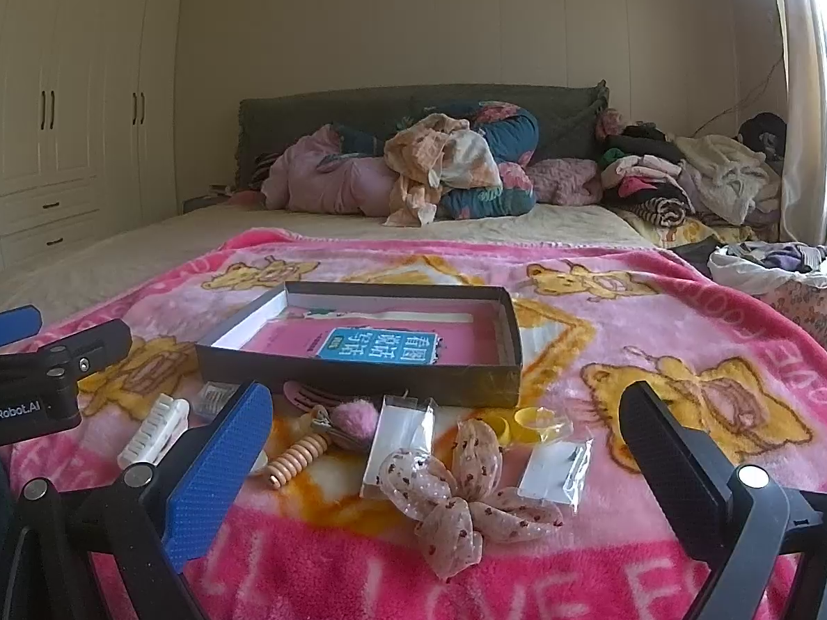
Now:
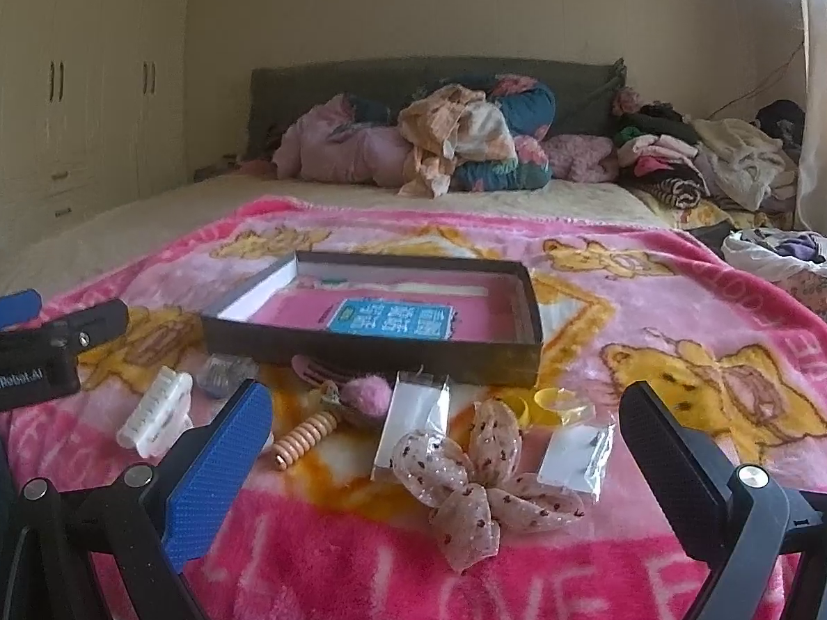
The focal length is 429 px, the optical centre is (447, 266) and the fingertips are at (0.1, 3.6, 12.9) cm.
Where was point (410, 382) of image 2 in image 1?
[396, 405]
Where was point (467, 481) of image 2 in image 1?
[450, 495]
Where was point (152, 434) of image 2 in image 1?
[152, 457]
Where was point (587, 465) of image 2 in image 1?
[565, 478]
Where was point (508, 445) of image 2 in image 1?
[489, 462]
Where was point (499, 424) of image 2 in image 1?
[480, 442]
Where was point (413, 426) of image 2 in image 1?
[398, 446]
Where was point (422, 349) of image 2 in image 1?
[408, 374]
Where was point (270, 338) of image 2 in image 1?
[262, 365]
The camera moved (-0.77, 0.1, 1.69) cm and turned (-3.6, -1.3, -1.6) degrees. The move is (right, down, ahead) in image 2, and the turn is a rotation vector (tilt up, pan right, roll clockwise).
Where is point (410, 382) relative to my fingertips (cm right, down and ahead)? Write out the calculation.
Same point in image 1: (396, 405)
Lens distortion: small
Without the rotation = (396, 405) rotated by (3.6, 1.3, 1.6) degrees = (403, 374)
Disparity in y = 374 - 382 = -8 px, too small to triangulate
Estimated depth ≈ 28.8 cm
Right of the camera ≈ -2.5 cm
Down from the camera ≈ 8.0 cm
Offset = (right, down, depth) - fingertips = (-2.5, 8.0, 28.8) - (0.1, 3.6, 12.9) = (-2.6, 4.4, 15.9) cm
Between the fingers? no
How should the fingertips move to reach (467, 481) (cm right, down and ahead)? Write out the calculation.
Same point in image 1: (450, 495)
Lens distortion: too large to triangulate
Estimated depth ≈ 22.1 cm
Right of the camera ≈ 1.1 cm
Down from the camera ≈ 12.2 cm
Offset = (right, down, depth) - fingertips = (1.1, 12.2, 22.1) - (0.1, 3.6, 12.9) = (1.0, 8.6, 9.2) cm
Between the fingers? no
